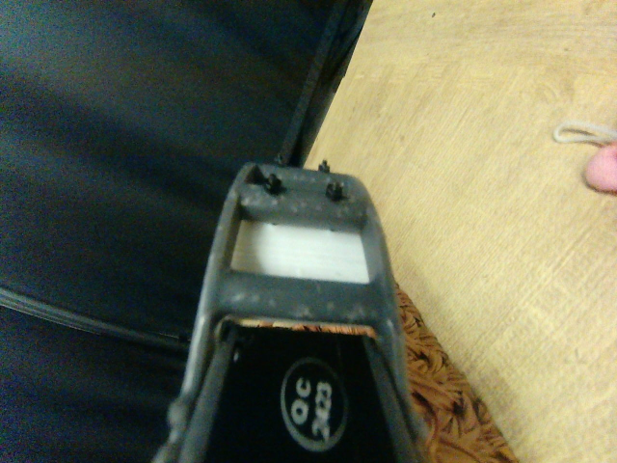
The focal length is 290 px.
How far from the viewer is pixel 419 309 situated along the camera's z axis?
0.192m

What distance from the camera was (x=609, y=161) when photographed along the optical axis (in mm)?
126

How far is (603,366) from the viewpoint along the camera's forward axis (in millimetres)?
110

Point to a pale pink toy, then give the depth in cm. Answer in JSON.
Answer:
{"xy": [603, 168], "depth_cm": 12.7}

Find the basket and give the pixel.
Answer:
(448, 386)
